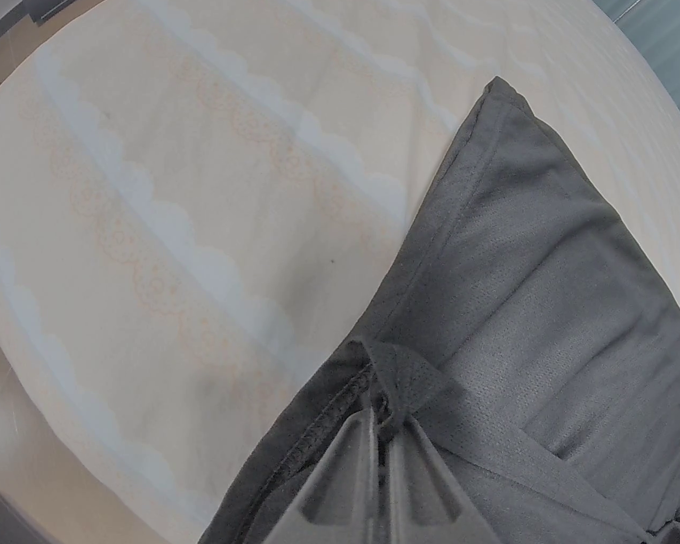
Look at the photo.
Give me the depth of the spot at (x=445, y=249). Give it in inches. The depth is 4.5 in.
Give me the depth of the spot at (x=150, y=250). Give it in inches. The depth is 4.1 in.
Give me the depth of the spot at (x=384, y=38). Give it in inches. The depth is 6.1 in.
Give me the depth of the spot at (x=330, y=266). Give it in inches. The depth is 4.6 in.
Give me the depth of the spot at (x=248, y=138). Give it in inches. The depth is 4.8 in.
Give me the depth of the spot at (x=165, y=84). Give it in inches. The depth is 4.7 in.
